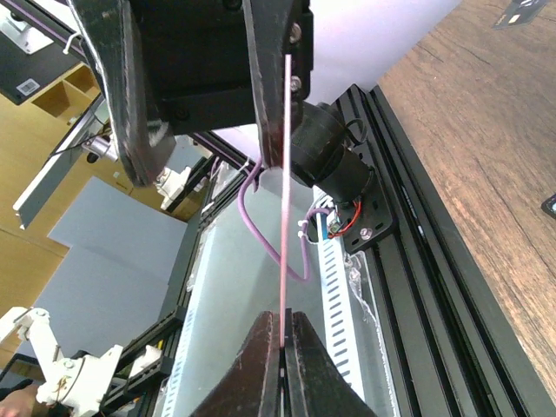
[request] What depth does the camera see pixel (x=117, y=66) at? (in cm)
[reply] approx. 10.3cm
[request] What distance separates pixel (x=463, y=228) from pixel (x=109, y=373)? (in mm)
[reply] approx. 834mm
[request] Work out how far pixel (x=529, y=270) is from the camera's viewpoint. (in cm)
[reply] approx. 24.9cm
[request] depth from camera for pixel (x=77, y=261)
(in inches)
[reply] approx. 123.1in
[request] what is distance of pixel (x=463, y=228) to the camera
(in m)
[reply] approx. 0.312m
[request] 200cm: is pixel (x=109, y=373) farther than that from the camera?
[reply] no
